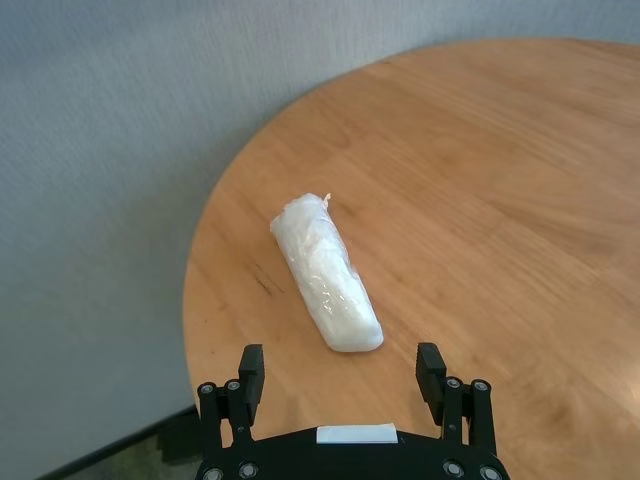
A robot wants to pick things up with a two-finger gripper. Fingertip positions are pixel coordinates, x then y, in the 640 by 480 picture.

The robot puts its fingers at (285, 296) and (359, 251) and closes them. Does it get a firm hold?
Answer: Yes

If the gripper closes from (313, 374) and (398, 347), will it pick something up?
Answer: No

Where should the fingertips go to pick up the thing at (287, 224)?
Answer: [[278, 282], [361, 258]]

